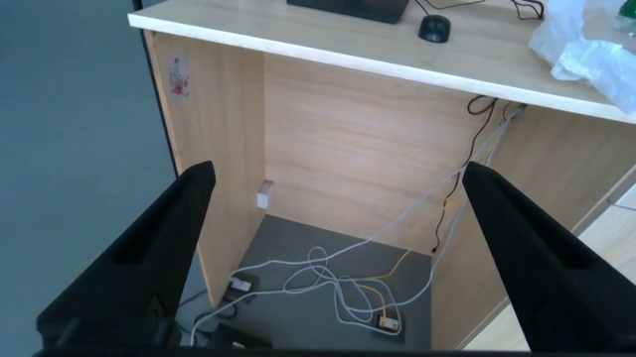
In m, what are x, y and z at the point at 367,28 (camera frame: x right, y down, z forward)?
(0.083, -0.250, 0.529)

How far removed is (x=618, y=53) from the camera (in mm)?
358

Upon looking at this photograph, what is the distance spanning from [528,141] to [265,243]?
3.049ft

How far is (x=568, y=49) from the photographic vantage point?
1.264 ft

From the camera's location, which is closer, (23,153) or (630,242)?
(630,242)

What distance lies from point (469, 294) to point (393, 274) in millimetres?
374

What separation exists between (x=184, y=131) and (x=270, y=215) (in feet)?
2.551

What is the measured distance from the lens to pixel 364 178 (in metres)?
1.126

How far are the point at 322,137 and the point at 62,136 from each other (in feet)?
4.574

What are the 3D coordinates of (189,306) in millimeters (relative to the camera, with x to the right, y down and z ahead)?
(-420, 417, 1073)

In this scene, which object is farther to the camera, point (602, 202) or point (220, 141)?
point (220, 141)

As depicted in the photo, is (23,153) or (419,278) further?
(23,153)

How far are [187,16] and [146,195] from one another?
1.107m

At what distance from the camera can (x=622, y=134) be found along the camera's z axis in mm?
482

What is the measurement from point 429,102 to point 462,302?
562mm

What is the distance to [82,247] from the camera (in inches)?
46.95

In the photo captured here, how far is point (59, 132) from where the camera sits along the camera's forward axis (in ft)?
5.303

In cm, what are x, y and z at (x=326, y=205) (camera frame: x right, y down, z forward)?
(3.9, 9.4, 125.6)

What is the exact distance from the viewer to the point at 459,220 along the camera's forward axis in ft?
3.398

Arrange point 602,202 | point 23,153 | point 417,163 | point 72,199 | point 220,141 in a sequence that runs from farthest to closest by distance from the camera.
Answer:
point 23,153, point 72,199, point 417,163, point 220,141, point 602,202

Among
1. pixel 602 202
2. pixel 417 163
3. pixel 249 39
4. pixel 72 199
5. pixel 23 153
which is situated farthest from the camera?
pixel 23 153

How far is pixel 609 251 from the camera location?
529 millimetres

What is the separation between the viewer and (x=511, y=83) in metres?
0.410
